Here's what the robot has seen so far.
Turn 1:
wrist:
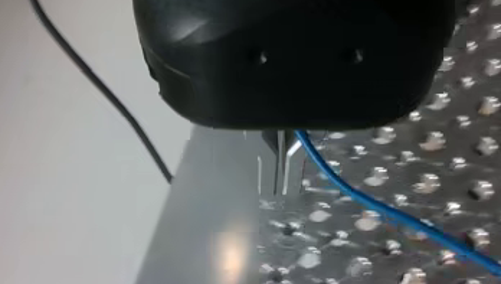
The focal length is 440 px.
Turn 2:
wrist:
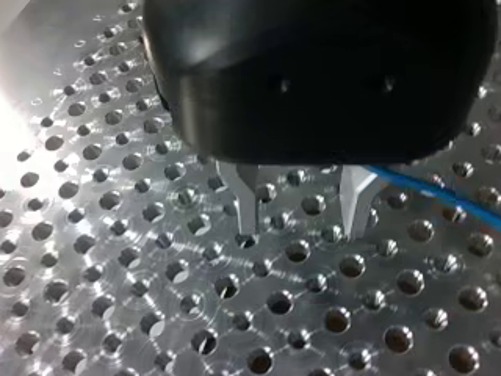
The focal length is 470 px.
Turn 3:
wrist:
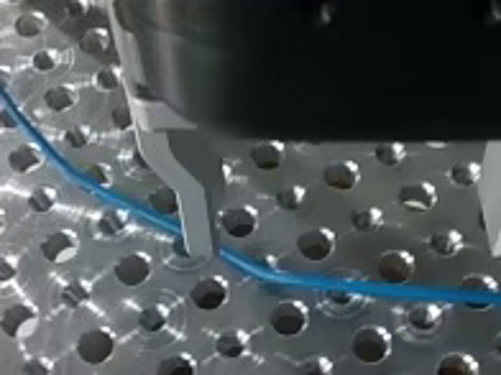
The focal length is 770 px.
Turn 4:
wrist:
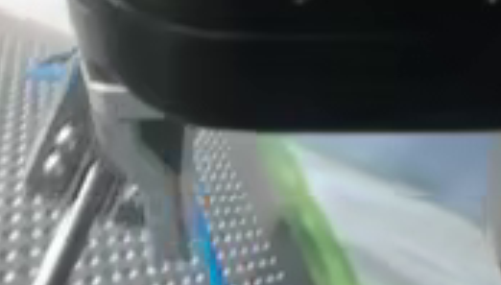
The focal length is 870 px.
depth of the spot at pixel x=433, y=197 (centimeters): 97.7
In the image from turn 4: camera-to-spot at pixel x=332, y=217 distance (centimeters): 69.1
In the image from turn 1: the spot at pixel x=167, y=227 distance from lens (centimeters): 20.2
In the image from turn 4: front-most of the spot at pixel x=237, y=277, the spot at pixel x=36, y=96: spot at pixel x=237, y=277
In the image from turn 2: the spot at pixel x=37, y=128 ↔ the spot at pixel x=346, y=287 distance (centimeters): 15.8
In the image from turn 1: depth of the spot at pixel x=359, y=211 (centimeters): 18.4
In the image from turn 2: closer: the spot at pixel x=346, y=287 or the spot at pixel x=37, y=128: spot at pixel x=346, y=287
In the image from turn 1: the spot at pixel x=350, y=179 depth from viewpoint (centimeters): 19.1
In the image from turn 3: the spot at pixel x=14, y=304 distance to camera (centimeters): 19.0
